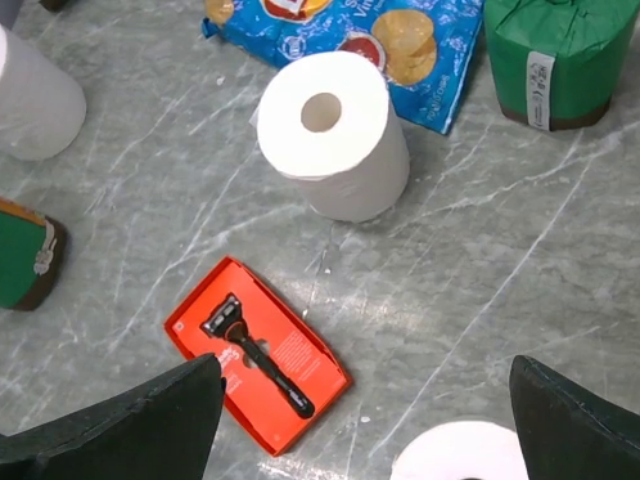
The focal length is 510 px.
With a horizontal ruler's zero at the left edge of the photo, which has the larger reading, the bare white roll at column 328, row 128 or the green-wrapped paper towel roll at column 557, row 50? the green-wrapped paper towel roll
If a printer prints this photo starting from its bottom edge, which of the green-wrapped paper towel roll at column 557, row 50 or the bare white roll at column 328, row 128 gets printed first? the bare white roll
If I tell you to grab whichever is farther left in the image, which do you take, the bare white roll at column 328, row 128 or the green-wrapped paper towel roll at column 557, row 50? the bare white roll
